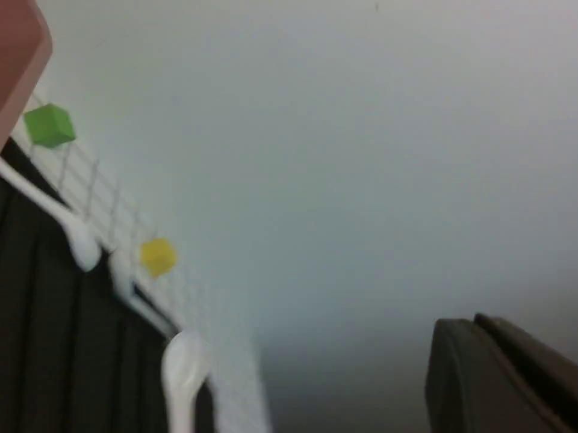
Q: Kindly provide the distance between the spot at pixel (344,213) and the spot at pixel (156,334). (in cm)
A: 32.0
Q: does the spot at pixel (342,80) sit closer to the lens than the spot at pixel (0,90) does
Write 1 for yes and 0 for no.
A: 0
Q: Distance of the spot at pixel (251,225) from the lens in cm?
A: 80.3
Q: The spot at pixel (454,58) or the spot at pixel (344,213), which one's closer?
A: spot at pixel (454,58)
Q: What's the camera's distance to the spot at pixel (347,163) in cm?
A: 74.5
